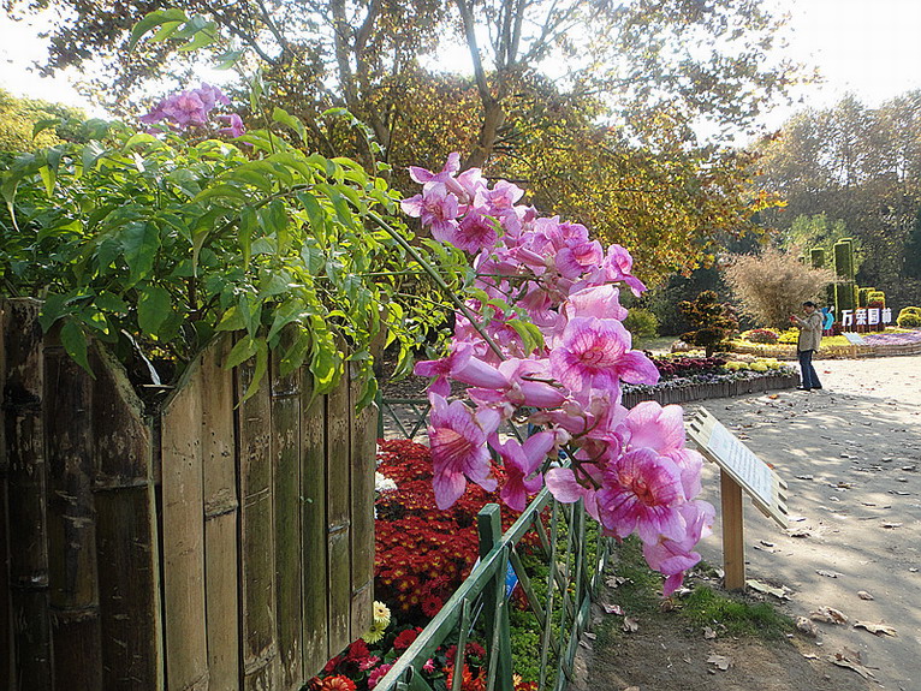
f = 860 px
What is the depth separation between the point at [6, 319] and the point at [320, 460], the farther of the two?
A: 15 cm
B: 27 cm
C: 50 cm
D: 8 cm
B

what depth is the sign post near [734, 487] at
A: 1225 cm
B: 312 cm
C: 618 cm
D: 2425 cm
B

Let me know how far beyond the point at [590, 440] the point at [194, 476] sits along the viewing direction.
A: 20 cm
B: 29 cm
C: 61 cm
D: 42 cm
A

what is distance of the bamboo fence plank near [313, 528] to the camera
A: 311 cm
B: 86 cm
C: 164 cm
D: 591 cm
C

